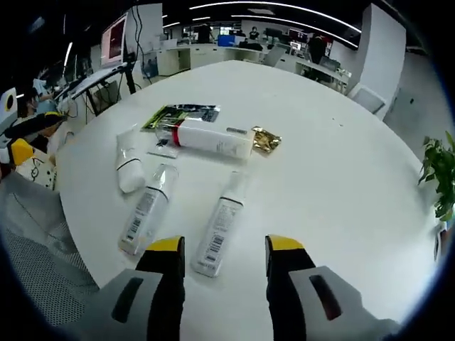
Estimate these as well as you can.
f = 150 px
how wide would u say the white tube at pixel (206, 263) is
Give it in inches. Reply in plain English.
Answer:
The physical width of the white tube at pixel (206, 263) comes out to 1.0 in.
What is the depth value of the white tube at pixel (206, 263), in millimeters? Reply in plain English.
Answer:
The depth of the white tube at pixel (206, 263) is 116 mm.
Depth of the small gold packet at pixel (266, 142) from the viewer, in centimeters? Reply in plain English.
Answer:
In camera coordinates, the small gold packet at pixel (266, 142) has a depth of 26.4 cm.
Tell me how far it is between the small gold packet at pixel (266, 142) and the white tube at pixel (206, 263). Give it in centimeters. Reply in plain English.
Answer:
distance from the small gold packet at pixel (266, 142) to the white tube at pixel (206, 263) is roughly 22.0 cm
